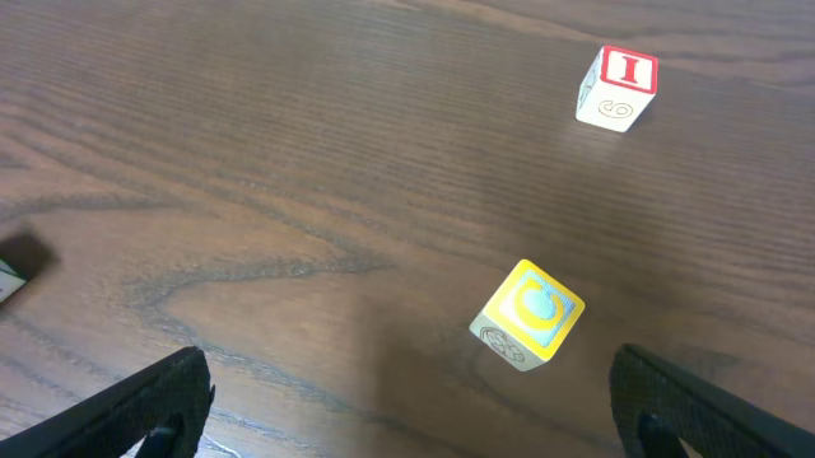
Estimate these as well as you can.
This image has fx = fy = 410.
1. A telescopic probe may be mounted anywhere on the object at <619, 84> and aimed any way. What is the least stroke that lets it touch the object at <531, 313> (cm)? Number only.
11
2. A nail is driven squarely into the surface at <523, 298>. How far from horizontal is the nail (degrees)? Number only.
88
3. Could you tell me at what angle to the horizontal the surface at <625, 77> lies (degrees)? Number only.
1
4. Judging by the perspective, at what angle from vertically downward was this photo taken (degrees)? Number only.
26
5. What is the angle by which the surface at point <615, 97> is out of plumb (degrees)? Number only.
2
